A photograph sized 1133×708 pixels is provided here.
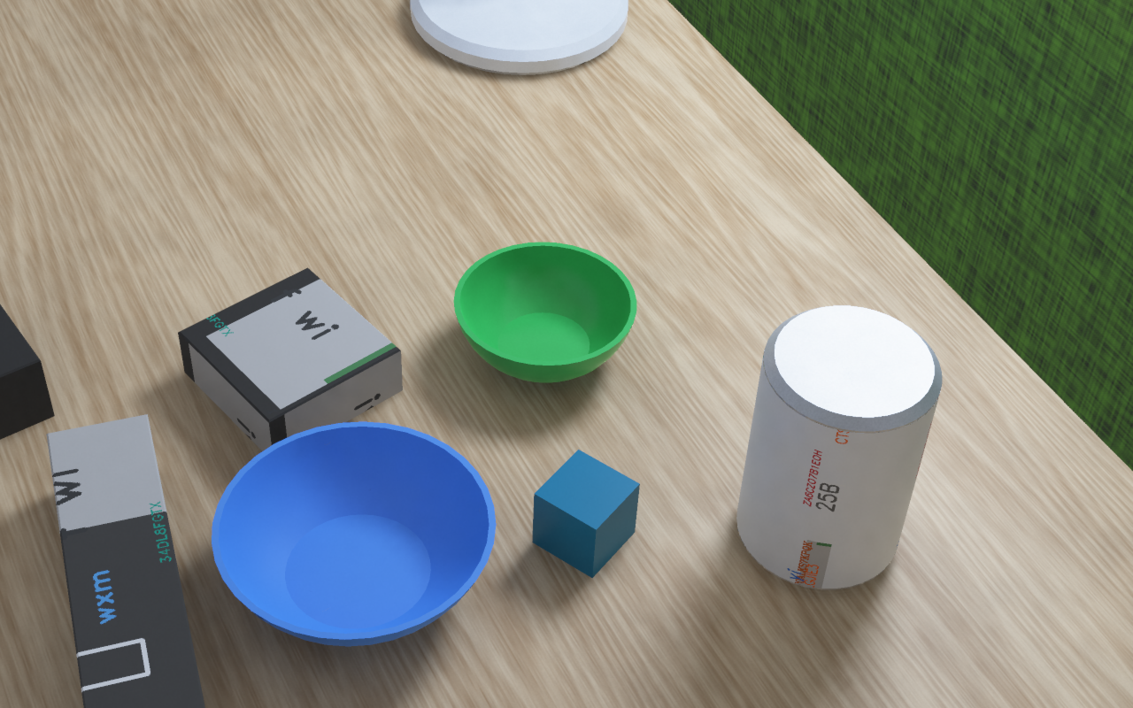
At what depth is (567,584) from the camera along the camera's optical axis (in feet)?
2.43

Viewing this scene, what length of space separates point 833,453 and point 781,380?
3.6 cm

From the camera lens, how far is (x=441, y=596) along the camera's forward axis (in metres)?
0.72

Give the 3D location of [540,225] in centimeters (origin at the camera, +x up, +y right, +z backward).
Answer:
(7.1, -1.4, -91.8)

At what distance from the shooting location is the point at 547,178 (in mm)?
948

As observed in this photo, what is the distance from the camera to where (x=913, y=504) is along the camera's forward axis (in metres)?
0.78

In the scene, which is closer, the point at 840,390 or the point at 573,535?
the point at 840,390

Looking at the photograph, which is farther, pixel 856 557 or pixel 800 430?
pixel 856 557

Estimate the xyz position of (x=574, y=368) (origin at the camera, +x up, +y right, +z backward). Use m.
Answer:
(-0.007, 0.004, -0.799)

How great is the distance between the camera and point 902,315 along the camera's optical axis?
0.88 m

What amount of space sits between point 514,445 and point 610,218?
7.06 inches

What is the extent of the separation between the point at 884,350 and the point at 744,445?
12.7 cm

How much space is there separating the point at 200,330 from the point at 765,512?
28.6cm

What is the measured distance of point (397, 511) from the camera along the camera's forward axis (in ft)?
2.49

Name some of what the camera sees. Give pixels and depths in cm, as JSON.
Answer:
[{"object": "block", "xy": [585, 512], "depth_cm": 72.7}]

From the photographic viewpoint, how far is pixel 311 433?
2.467 feet

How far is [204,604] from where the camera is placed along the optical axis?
0.72 metres

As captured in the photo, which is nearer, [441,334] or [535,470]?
[535,470]
